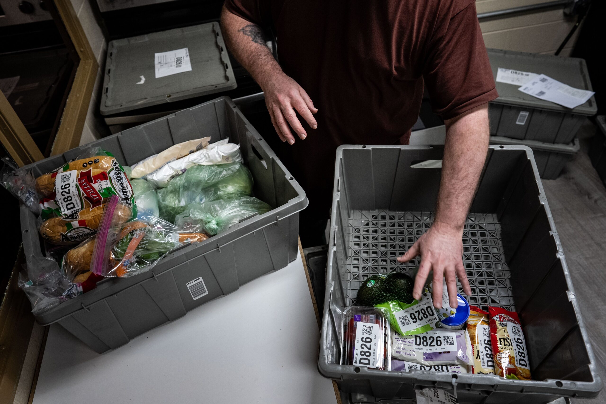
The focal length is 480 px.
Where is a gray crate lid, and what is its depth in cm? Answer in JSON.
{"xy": [165, 87], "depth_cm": 158.8}
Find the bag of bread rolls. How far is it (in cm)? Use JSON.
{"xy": [82, 197], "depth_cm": 105.4}
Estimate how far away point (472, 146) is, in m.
1.10
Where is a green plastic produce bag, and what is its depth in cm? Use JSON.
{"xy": [203, 187], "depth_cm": 127.1}
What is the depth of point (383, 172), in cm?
127.6
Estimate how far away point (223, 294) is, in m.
1.18
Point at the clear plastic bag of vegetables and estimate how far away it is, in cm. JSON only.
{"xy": [126, 245], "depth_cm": 99.4}
